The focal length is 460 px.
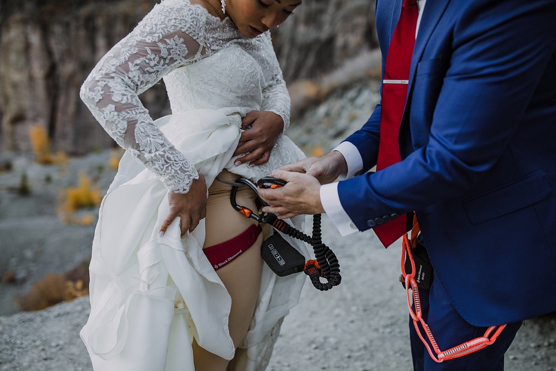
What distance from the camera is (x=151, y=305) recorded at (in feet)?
5.09

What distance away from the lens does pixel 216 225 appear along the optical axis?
1724mm

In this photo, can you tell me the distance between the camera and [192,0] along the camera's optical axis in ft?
5.25

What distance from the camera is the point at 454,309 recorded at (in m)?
1.53

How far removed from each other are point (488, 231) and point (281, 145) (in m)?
0.89

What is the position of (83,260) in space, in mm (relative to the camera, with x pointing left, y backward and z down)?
(2752, -6539, 1052)

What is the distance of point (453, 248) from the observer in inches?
58.3

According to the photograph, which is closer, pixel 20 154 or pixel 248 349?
pixel 248 349

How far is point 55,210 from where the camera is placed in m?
8.59

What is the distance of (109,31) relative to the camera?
1231 centimetres

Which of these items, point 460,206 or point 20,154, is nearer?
point 460,206

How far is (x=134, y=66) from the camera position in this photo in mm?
1459

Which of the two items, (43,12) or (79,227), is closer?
(79,227)

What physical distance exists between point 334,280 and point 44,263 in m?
6.22

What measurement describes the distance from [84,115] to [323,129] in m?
6.60

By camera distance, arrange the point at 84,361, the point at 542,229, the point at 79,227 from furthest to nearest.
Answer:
the point at 79,227 → the point at 84,361 → the point at 542,229

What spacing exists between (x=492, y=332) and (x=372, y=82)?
325 inches

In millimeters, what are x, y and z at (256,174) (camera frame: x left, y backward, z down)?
(84, -1780, -41)

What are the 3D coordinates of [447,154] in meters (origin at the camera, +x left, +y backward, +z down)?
(-0.46, -1.25, -0.08)

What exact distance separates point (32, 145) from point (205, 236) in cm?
1124

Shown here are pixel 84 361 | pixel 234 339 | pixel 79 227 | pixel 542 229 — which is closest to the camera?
pixel 542 229

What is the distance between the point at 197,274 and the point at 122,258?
27 cm

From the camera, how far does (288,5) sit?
1.58 meters
